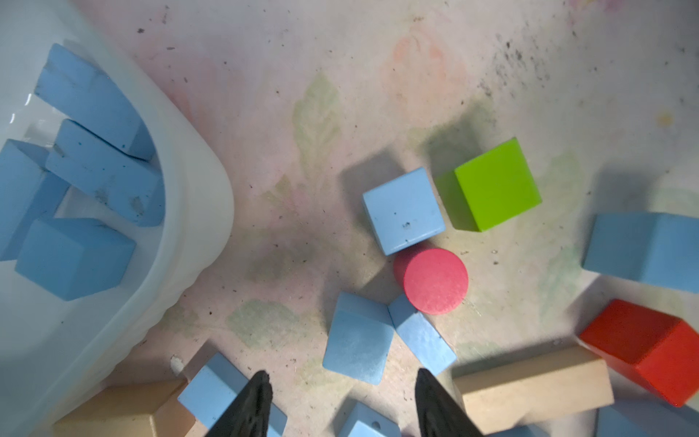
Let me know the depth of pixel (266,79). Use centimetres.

Pixel (266,79) sits about 13.5 centimetres away.

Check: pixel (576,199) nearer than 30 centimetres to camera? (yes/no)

yes

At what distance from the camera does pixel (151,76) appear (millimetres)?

Somewhere near 139 millimetres.

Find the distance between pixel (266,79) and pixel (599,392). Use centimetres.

Looks like 23.7 centimetres.

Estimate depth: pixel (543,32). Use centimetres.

12.5 centimetres, roughly.

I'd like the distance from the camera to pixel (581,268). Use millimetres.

Roughly 135 millimetres.

